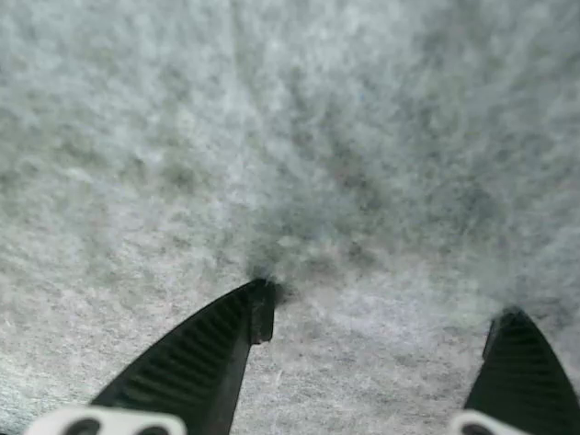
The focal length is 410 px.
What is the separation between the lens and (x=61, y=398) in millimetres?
190

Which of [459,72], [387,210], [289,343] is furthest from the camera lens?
[289,343]

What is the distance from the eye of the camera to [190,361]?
0.287ft

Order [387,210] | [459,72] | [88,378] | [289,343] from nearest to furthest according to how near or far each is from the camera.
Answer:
[459,72] < [387,210] < [289,343] < [88,378]

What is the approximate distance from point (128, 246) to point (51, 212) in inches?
0.71

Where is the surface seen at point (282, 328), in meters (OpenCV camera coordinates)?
(-0.002, 0.033, 0.121)

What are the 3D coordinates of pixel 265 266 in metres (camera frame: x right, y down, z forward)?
(-0.006, 0.012, 0.101)

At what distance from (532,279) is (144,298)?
0.099m

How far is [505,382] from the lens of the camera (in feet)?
0.273

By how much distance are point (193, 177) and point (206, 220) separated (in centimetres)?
1.2

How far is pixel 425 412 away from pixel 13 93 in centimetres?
15.6

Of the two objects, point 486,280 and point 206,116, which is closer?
point 206,116

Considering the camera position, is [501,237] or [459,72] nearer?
[459,72]

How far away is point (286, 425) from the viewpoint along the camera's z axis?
0.178 m

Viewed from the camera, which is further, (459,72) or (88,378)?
(88,378)

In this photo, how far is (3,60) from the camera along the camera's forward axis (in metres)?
0.070

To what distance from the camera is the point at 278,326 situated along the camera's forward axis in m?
0.120

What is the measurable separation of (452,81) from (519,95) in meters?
0.011

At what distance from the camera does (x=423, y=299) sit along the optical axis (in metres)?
0.102

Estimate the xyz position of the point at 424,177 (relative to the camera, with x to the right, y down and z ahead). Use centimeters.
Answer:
(2.5, -0.7, 7.6)

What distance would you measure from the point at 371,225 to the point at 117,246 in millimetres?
62

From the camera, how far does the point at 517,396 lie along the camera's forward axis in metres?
0.079

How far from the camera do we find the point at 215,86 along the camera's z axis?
0.224 ft
